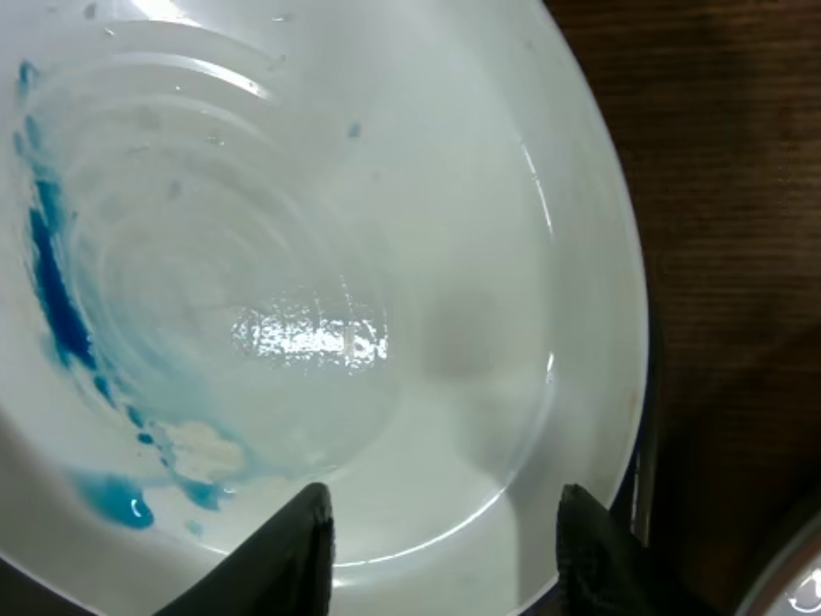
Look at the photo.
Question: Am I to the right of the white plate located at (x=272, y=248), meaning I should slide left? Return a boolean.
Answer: True

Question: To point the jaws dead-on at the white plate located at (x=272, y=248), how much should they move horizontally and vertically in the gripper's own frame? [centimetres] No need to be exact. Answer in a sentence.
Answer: The gripper should go 4 cm to the left and 3 cm up.

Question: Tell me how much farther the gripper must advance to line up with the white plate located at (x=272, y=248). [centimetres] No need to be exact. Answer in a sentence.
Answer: In the pointing direction, the distance still to close between the jaws and the white plate located at (x=272, y=248) is 5 cm.

